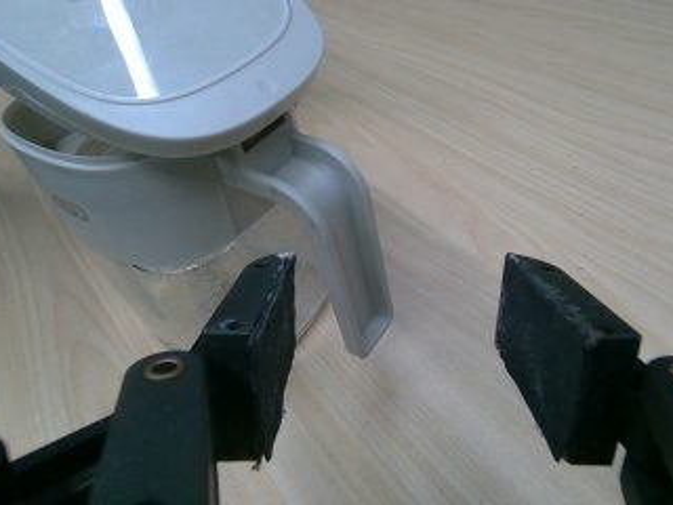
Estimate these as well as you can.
**Question:** Quick one: depth of point 97,310? Reply in plain English.
**Answer:** 22 cm or so.

**Question:** Kindly provide the distance between point 589,472 and the grey handle at 345,247. Reply in plain English.
**Answer:** I'd say 11 cm.

**Question:** Depth reading at the grey handle at 345,247? Reply in plain English.
**Answer:** It's 13 cm away.

**Question:** how much further is point 373,238 than point 127,472 from the cam
Reply in plain English.
**Answer:** Point 373,238 sits 9 cm further back.

